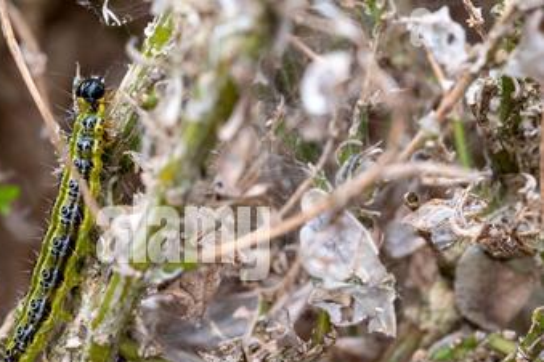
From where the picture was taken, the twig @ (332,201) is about 14.7 centimeters away.
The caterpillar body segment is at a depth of 17.6 centimeters.
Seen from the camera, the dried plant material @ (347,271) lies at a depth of 16.0 centimeters.
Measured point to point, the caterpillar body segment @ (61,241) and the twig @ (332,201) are 4.0 centimeters apart.
